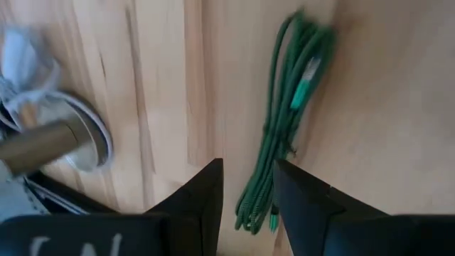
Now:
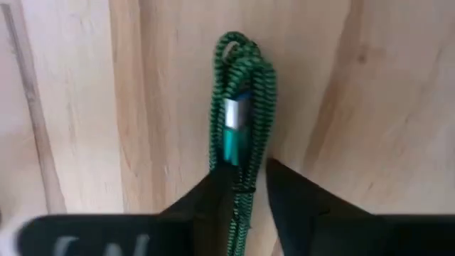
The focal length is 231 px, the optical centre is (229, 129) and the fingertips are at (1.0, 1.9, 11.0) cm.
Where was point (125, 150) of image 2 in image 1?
[189, 100]
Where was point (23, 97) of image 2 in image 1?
[132, 66]
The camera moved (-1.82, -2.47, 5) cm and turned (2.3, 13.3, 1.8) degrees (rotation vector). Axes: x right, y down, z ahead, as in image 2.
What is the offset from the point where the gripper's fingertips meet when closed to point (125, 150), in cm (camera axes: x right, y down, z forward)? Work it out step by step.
Match in image 1: (189, 100)
Lens distortion: small
With the camera's turn undone = (189, 100) rotated by (-2.3, -13.3, -1.8) degrees = (130, 110)
Shift in y = 110 − 150 = -40 px
Pixels from centre = 110 − 129 = -19 px
Depth = (focal length × move down − pixels from centre × move ahead) ÷ shift = (231 × (-2.47) − (-19) × 5) ÷ (-40) = (-570.57 − (-95)) ÷ (-40) = -475.57 ÷ (-40) = 11.9 cm
Right of the camera = (x − centre x) × depth ÷ focal length = (125 − 229) × 11.9 ÷ 231 = -5.4 cm
Down from the camera = (y − centre y) × depth ÷ focal length = (150 − 129) × 11.9 ÷ 231 = 1.1 cm
From the fingertips = (right, down, depth) − fingertips = (-5.4, 1.1, 11.9) − (1.0, 1.9, 11.0) = (-6.4, -0.8, 0.9) cm
Would closing now pinch that exact spot? no
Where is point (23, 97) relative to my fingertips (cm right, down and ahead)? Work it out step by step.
Match in image 1: (132, 66)
Lens distortion: small
With the camera's turn undone = (132, 66) rotated by (-2.3, -13.3, -1.8) degrees = (60, 72)
Shift in x = 60 − 23 = 37 px
Pixels from centre = 60 − 229 = -169 px
Depth = (focal length × move right − pixels from centre × move ahead) ÷ shift = (231 × (-1.82) − (-169) × 5) ÷ 37 = (-420.42 − (-845)) ÷ 37 = 424.58 ÷ 37 = 11.5 cm
Right of the camera ≈ -10.4 cm
Down from the camera ≈ -1.7 cm
From the fingertips = (right, down, depth) − fingertips = (-10.4, -1.7, 11.5) − (1.0, 1.9, 11.0) = (-11.4, -3.6, 0.5) cm
Would closing now pinch that exact spot? no
